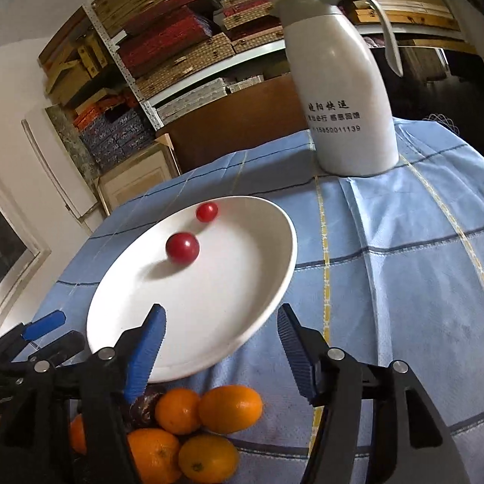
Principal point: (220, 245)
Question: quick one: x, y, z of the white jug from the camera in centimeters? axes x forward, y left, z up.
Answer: 20.9, -14.4, 21.1

